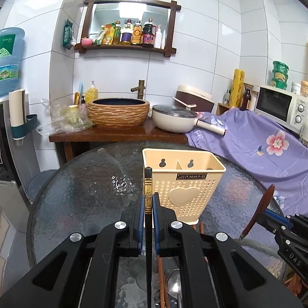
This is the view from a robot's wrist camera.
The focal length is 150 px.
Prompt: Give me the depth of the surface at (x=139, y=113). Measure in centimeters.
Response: approx. 77.9 centimeters

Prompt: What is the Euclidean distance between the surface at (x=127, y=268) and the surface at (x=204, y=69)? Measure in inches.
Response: approx. 54.2 inches

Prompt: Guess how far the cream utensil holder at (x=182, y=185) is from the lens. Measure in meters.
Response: approx. 0.232 meters

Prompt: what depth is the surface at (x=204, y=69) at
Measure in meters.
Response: approx. 1.071 meters

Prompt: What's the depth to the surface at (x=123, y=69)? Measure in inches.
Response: approx. 38.1 inches

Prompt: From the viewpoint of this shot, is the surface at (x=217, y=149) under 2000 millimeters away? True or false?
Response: true

